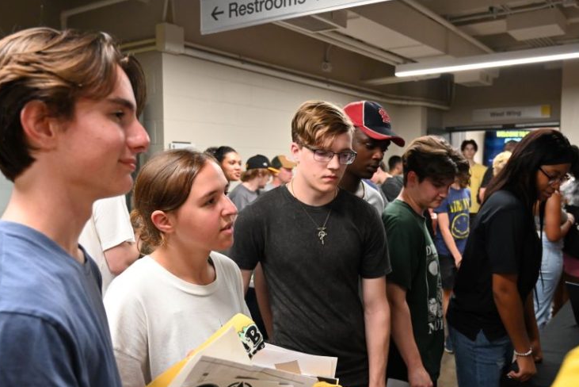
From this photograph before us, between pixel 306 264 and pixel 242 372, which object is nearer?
pixel 242 372

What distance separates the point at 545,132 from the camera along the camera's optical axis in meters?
2.14

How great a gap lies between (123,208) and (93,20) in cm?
444

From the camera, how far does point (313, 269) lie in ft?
5.65

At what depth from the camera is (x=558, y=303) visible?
179 inches

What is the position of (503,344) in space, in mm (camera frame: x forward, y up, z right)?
(2109, -615, 871)

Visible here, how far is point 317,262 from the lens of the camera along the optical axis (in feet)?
5.65

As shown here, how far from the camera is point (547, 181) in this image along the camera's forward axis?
82.7 inches

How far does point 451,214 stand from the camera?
4622mm

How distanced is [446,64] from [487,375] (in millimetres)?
5283

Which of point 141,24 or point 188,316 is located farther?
point 141,24

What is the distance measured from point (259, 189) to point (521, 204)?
3.38 m

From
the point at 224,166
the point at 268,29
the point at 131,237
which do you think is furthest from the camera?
the point at 268,29

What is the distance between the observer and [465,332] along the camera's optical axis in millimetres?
2182

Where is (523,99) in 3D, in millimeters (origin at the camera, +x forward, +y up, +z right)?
(9351, 1650, 4124)

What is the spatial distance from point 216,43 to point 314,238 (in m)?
4.81

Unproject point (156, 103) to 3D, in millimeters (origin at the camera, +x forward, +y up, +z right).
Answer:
(5527, 928, -1380)

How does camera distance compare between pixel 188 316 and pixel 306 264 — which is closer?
pixel 188 316

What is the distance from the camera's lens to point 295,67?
23.8 ft

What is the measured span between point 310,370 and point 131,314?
1.67ft

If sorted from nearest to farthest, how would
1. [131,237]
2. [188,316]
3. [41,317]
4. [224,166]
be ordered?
[41,317] < [188,316] < [131,237] < [224,166]

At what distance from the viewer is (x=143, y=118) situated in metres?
5.64

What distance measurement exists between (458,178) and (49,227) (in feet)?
5.78
